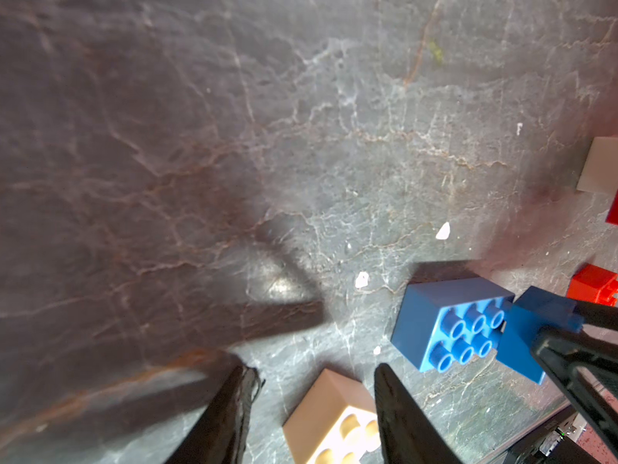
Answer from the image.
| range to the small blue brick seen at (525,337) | 4.9 in. |
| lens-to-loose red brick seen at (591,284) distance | 8.6 in. |
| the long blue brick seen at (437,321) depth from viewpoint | 4.3 in. |
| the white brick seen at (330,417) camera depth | 4.1 in. |
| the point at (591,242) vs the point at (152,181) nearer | The point at (152,181). |
